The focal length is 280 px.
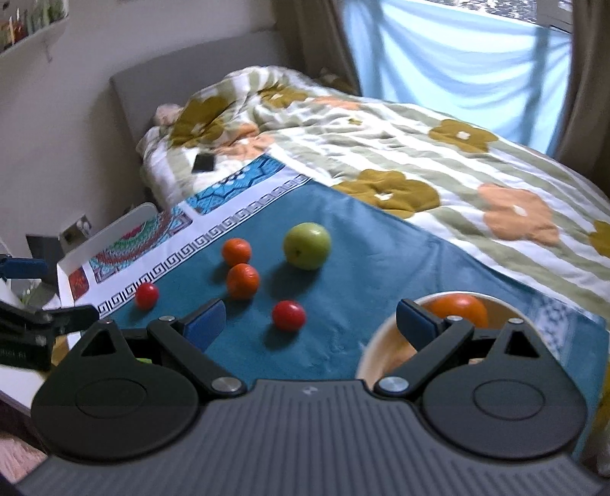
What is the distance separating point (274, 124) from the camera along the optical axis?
112.9cm

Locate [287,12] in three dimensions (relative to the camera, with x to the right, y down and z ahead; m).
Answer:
(-0.132, -1.412, 1.400)

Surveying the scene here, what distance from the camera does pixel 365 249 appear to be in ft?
1.15

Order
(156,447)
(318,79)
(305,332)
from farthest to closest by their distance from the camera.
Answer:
(318,79)
(305,332)
(156,447)

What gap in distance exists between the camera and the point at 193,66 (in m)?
1.17

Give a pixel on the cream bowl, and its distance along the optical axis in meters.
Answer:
(375, 343), 0.222 meters

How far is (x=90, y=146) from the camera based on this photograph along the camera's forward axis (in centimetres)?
101.7

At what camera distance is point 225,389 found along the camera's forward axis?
0.181ft

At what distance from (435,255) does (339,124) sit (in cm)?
87.2

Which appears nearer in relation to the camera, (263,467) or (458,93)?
(263,467)

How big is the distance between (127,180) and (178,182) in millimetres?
634

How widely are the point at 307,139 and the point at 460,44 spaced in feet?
3.23

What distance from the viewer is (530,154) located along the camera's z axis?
2.716ft

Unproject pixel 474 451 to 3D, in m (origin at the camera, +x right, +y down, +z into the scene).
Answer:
(0.029, 0.038, 0.032)

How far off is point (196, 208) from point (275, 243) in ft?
0.54

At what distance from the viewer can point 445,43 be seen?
1100 millimetres

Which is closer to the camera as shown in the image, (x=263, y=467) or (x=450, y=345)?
(x=263, y=467)

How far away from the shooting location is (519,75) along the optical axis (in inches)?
36.63
